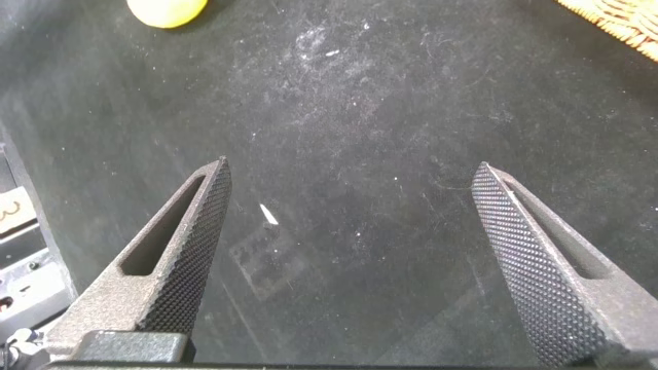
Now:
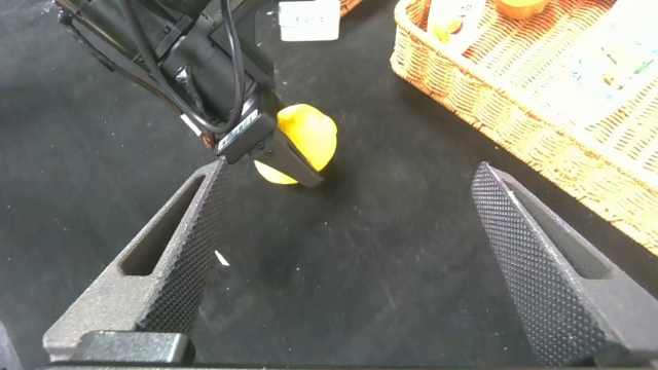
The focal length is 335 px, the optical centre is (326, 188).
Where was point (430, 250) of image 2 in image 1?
hidden
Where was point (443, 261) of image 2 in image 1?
hidden
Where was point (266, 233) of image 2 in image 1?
[321, 187]
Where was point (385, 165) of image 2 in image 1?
[481, 102]
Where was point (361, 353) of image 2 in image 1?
[435, 344]
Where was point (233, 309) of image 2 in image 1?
[282, 275]
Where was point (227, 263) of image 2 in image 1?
[276, 221]
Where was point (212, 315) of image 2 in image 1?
[259, 278]
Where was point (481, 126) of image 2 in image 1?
[644, 39]
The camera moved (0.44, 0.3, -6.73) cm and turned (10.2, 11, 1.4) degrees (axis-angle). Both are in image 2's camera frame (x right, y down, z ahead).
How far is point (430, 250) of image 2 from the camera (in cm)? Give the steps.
Same point in image 1: hidden, so can't triangulate
Depth by eye ≈ 29.6 cm
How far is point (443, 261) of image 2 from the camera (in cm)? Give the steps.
Same point in image 1: hidden, so can't triangulate
Depth by eye ≈ 29.1 cm
